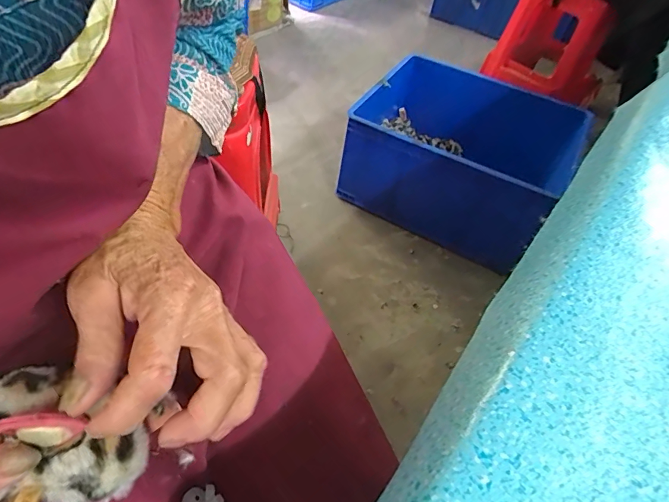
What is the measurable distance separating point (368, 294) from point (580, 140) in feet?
2.211

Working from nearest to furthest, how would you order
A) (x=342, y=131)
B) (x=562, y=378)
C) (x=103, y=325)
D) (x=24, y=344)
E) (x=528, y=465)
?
(x=528, y=465) → (x=562, y=378) → (x=103, y=325) → (x=24, y=344) → (x=342, y=131)

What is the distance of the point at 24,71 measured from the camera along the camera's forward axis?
0.157 metres

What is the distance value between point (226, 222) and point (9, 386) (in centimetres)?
18.1

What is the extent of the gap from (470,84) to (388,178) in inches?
16.99

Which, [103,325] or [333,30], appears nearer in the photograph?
[103,325]

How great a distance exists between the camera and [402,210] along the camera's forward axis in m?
1.256

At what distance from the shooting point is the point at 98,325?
19.4cm

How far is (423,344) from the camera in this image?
1031 mm

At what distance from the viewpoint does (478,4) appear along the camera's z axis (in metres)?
1.880

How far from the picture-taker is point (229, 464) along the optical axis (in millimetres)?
291

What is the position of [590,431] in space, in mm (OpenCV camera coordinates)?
(91, 64, 160)

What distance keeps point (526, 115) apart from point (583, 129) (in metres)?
0.170

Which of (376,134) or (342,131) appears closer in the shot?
(376,134)

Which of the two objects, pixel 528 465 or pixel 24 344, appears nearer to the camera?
pixel 528 465

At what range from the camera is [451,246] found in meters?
1.242

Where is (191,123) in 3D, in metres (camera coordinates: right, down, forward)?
(-0.098, -0.087, 0.280)

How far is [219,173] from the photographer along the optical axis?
37.2 centimetres

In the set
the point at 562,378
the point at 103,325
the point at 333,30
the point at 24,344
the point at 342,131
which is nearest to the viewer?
the point at 562,378

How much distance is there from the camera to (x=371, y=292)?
1148mm

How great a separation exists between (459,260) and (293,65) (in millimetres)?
1105

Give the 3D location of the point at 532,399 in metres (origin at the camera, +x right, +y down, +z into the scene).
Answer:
(0.073, 0.055, 0.164)

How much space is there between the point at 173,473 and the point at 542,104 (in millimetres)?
1301
